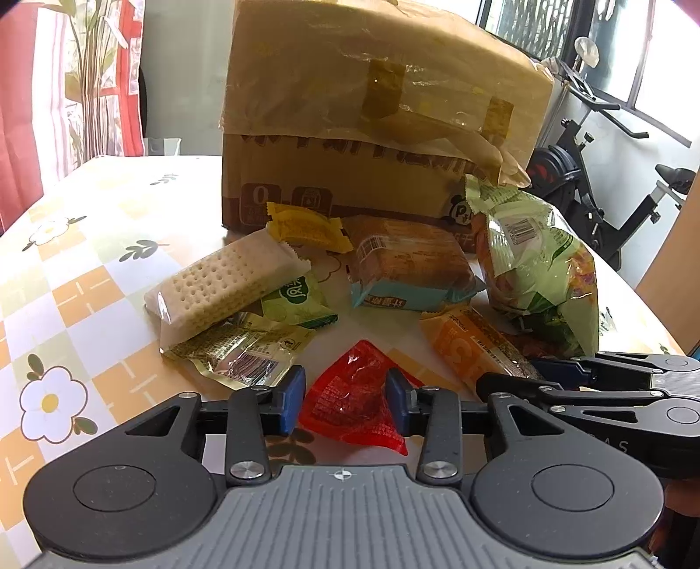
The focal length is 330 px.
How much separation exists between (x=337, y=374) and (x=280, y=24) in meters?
0.238

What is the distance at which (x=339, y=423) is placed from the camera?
0.145 meters

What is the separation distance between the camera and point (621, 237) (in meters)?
0.997

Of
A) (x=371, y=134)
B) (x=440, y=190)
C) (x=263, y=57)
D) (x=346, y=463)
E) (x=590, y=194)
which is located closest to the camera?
(x=346, y=463)

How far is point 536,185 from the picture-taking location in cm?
142.7

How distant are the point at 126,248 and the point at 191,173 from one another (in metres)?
0.188

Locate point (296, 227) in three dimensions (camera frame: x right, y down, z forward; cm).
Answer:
(-3.5, -5.2, 24.0)

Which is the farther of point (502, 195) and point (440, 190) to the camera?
point (440, 190)

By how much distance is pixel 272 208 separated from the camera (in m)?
0.246

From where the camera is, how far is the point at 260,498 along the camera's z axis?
2.01 inches

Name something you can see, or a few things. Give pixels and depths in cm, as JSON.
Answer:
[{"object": "red packet", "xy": [350, 405], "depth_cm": 15.1}]

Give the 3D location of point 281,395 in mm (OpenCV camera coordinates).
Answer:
(-20, 33, 105)

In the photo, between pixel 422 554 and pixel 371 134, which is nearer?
pixel 422 554

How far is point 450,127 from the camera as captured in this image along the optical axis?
0.780 feet

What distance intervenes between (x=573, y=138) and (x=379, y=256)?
1.618 meters

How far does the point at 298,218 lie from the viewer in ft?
0.806

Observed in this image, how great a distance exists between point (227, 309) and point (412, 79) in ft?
0.709

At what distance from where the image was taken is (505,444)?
0.066m
